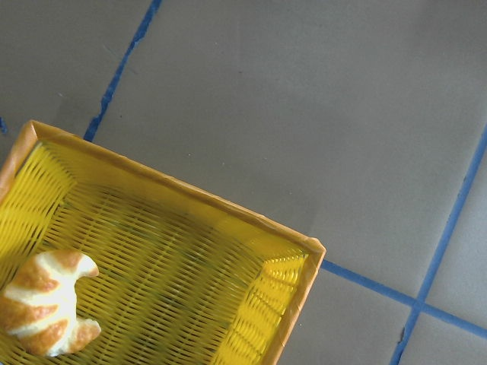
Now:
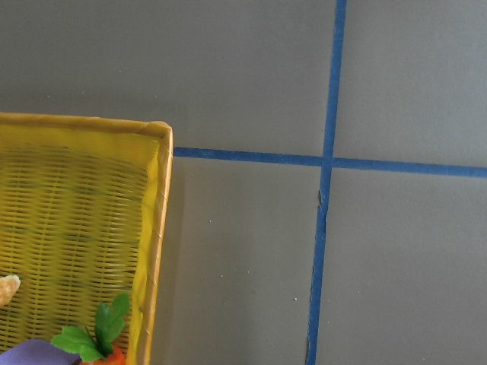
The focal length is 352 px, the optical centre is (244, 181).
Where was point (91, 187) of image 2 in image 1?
[203, 257]
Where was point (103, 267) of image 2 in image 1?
[187, 338]
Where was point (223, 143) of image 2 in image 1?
[335, 257]
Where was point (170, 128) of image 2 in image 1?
[324, 250]
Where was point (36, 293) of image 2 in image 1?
[107, 343]
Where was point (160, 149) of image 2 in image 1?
[307, 263]
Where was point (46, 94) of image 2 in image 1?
[186, 150]
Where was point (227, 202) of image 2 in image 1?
[321, 312]
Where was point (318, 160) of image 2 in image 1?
[411, 301]
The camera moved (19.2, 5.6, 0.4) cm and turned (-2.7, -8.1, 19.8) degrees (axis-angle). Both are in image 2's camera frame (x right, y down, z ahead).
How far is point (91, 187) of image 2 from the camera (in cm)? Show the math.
Same point in image 1: (203, 257)
Lens distortion: small
With the camera's turn undone = (203, 257) rotated by (2.7, 8.1, -19.8) degrees = (277, 241)
Disparity in x = 277 - 91 = 186 px
Pixels from centre = 277 - 244 = 33 px
Depth = (focal length * move right - pixels from centre * move ahead) / disparity = (352 * 19.2 - 33 * 0.4) / 186 = (6758.4 - 13.2) / 186 = 6745.2 / 186 = 36.3 cm
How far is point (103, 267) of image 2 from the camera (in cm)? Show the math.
Same point in image 1: (187, 338)
Lens distortion: small
With the camera's turn undone = (187, 338) rotated by (2.7, 8.1, -19.8) degrees = (289, 320)
Disparity in x = 289 - 103 = 186 px
Pixels from centre = 289 - 244 = 45 px
Depth = (focal length * move right - pixels from centre * move ahead) / disparity = (352 * 19.2 - 45 * 0.4) / 186 = (6758.4 - 18) / 186 = 6740.4 / 186 = 36.2 cm
